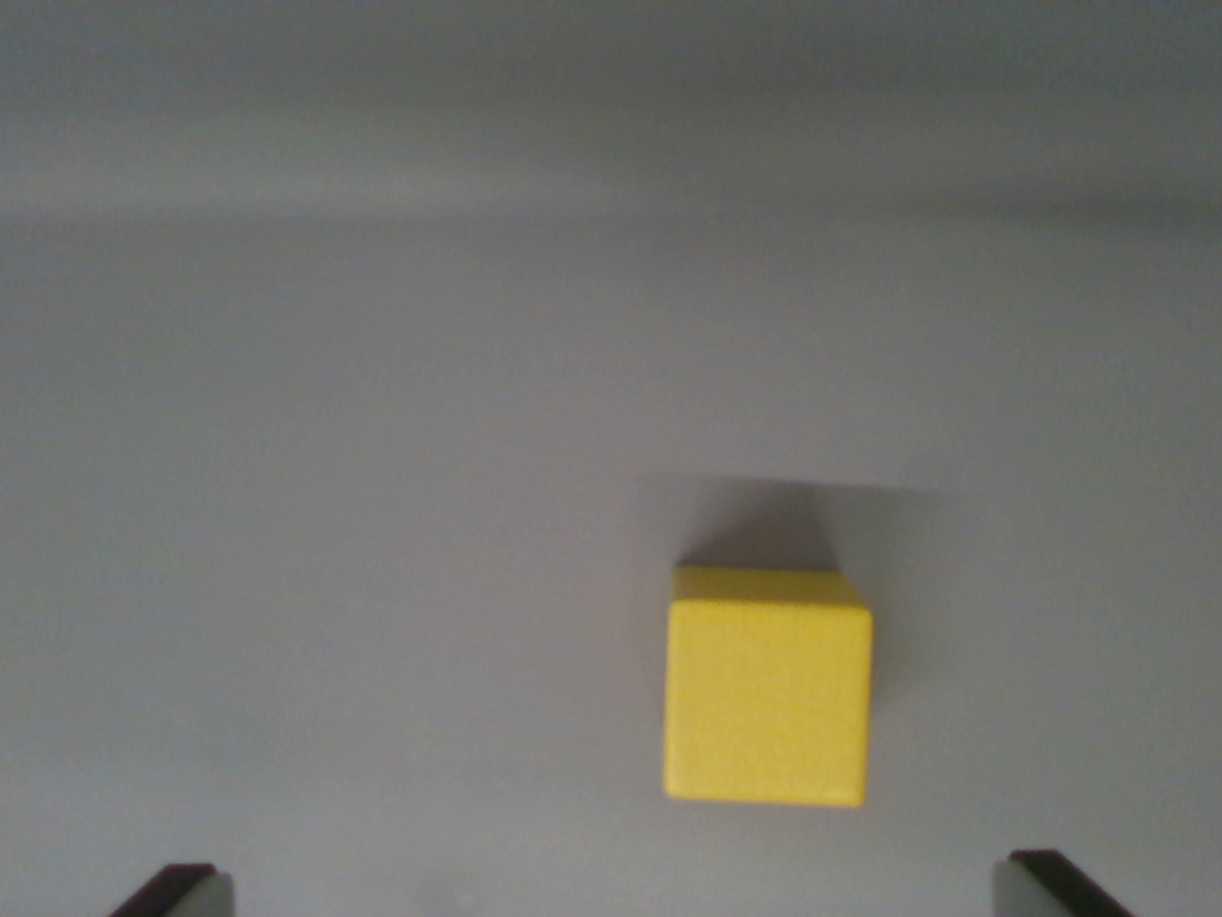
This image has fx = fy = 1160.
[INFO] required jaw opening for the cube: 4.4 cm
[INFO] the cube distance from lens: 25.2 cm
